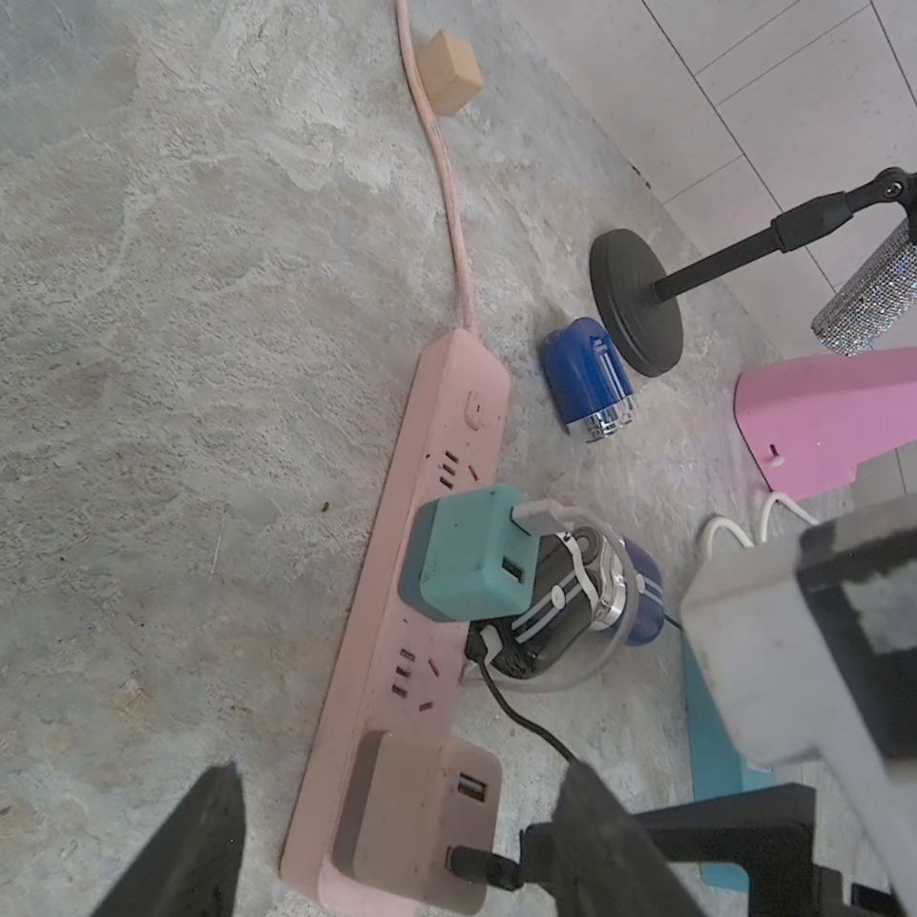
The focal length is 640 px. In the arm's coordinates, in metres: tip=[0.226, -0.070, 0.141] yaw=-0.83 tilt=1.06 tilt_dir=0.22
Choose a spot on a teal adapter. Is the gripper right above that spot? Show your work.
Teal adapter: pixel (465, 560)
Going straight down, the gripper lands at: (104, 749)
Gap right in the picture ≈ 0.111 m
Gap up in the picture ≈ 0.058 m
Picture right, in the arm's axes = (cos(yaw), sin(yaw)) = (cos(-0.83), sin(-0.83)) = (0.675, -0.738)
Picture up, in the arm's axes = (-sin(yaw), cos(yaw)) = (0.738, 0.675)
Move = gap right · picture right + gap up · picture up = 0.111 · (0.675, -0.738) + 0.058 · (0.738, 0.675) = (0.118, -0.043) m
Goal = tip + move = (0.226, -0.070) + (0.118, -0.043) = (0.344, -0.113) m
Distance to move = √(0.118² + (-0.043)²) = 0.126 m
Lined up (within 0.02 m)? 0.126 ≥ 0.02, so no
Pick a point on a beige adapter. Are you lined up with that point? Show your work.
Beige adapter: pixel (409, 821)
Going straight down, the gripper lands at: (104, 749)
Gap right in the picture ≈ 0.087 m
Gap up in the picture ≈ -0.022 m
Picture right, in the arm's axes = (cos(yaw), sin(yaw)) = (cos(-0.83), sin(-0.83)) = (0.675, -0.738)
Picture up, in the arm's axes = (-sin(yaw), cos(yaw)) = (0.738, 0.675)
Move = gap right · picture right + gap up · picture up = 0.087 · (0.675, -0.738) + (-0.022) · (0.738, 0.675) = (0.042, -0.079) m
Goal = tip + move = (0.226, -0.070) + (0.042, -0.079) = (0.268, -0.149) m
Distance to move = √(0.042² + (-0.079)²) = 0.089 m
Lined up (within 0.02 m)? 0.089 ≥ 0.02, so no
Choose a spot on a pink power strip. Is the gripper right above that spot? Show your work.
Pink power strip: pixel (437, 473)
Going straight down, the gripper lands at: (104, 749)
Gap right in the picture ≈ 0.122 m
Gap up in the picture ≈ 0.100 m
Picture right, in the arm's axes = (cos(yaw), sin(yaw)) = (cos(-0.83), sin(-0.83)) = (0.675, -0.738)
Picture up, in the arm's axes = (-sin(yaw), cos(yaw)) = (0.738, 0.675)
Move = gap right · picture right + gap up · picture up = 0.122 · (0.675, -0.738) + 0.100 · (0.738, 0.675) = (0.156, -0.023) m
Goal = tip + move = (0.226, -0.070) + (0.156, -0.023) = (0.382, -0.093) m
Distance to move = √(0.156² + (-0.023)²) = 0.158 m
Lined up (within 0.02 m)? 0.158 ≥ 0.02, so no
